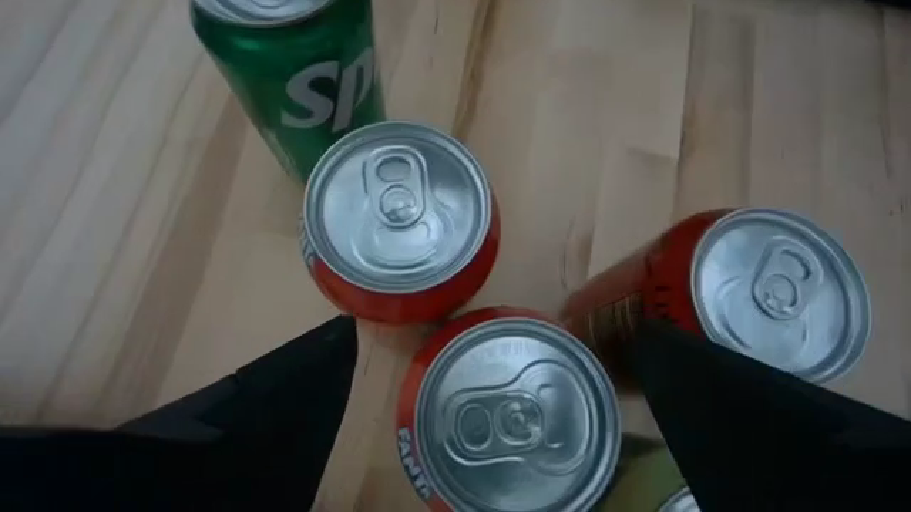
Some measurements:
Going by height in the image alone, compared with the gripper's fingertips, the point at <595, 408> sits lower.
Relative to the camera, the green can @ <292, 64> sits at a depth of 16.3 centimeters.
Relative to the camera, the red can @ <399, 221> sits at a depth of 13.5 centimeters.
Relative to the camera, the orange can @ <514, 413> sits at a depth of 11.8 centimeters.
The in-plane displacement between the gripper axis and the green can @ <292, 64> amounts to 7.0 centimeters to the left and 6.5 centimeters up.
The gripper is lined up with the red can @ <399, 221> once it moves 2.8 centimeters to the left and 2.0 centimeters up.
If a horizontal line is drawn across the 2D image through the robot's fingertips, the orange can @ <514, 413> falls below it.
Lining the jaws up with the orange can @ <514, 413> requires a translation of 0.4 centimeters to the right and 2.2 centimeters down.
